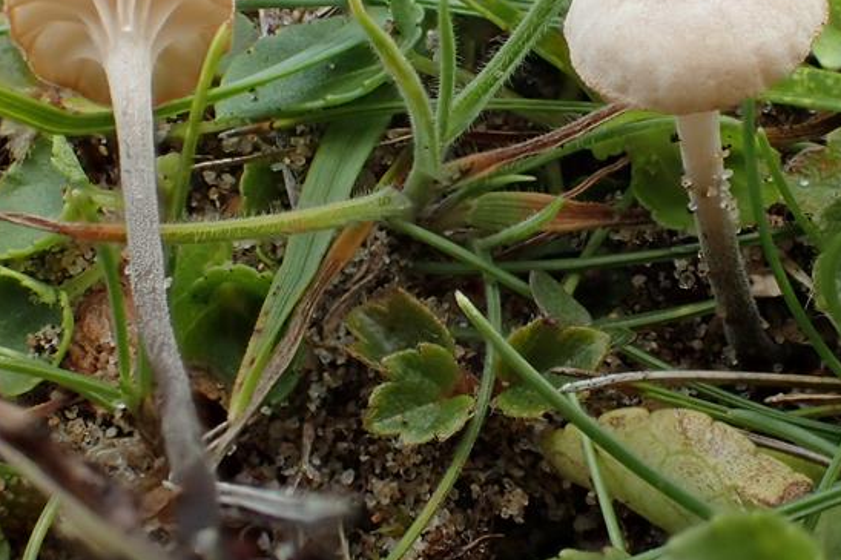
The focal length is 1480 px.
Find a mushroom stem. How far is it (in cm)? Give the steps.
Pixel: (152, 295)
Edge pixels: (118, 45), (200, 553)
Span in the image = √((200 - 118)² + (553 - 45)²) = 515 px
Real span ≈ 2.6 cm
Distance from the camera = focal length · real span / span in the image = 1480 · 2.6 / 515 = 7.5 cm
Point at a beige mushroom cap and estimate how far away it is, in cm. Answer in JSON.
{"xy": [692, 16], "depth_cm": 6.6}
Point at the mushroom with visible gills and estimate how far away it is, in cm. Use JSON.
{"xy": [134, 60], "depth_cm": 8.2}
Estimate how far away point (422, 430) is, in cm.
7.7
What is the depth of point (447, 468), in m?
0.08
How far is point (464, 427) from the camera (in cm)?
7.9
